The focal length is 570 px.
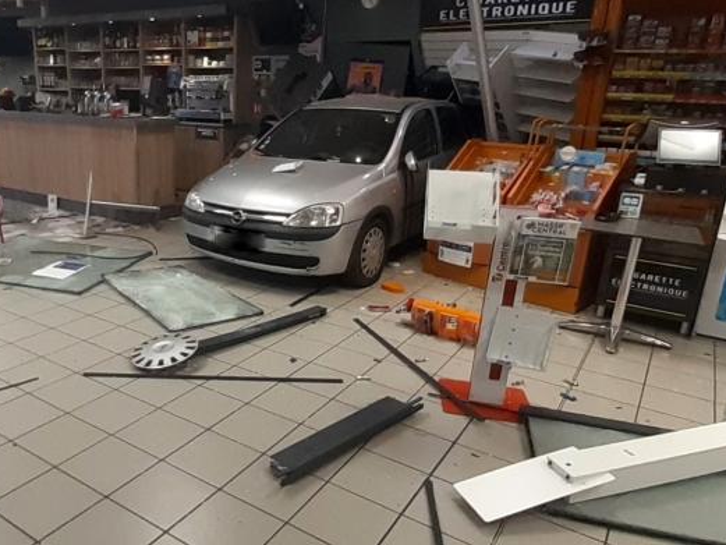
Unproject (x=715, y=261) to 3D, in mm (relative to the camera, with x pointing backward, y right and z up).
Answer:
(-3671, 2186, 71)

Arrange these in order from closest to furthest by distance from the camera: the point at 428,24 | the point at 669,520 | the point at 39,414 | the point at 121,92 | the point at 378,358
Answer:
1. the point at 669,520
2. the point at 39,414
3. the point at 378,358
4. the point at 428,24
5. the point at 121,92

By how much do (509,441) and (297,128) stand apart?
340 cm

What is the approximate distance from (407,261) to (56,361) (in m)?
3.03

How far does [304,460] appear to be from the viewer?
218 cm

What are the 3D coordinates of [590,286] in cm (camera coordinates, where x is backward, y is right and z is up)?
(-426, 165, -10)

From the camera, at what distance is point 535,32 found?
536cm

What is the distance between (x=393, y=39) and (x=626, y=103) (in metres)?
2.84

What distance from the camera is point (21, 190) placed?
665 cm

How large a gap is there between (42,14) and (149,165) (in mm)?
5953

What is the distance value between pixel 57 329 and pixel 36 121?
397cm

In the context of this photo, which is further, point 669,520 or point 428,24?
point 428,24

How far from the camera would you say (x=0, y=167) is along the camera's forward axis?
266 inches

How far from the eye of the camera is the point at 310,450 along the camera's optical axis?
2.24 metres

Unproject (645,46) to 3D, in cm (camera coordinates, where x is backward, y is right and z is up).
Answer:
(-481, 233, 187)

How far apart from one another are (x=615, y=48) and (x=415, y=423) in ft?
12.6

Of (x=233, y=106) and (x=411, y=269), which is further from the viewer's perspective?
(x=233, y=106)

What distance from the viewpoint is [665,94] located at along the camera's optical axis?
15.9ft

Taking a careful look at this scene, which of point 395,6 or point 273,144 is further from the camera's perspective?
point 395,6

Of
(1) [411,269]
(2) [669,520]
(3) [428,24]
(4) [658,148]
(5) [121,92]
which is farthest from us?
(5) [121,92]

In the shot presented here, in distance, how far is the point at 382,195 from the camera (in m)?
4.33

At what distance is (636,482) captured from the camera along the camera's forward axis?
220cm

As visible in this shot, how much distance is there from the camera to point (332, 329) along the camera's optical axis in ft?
11.8
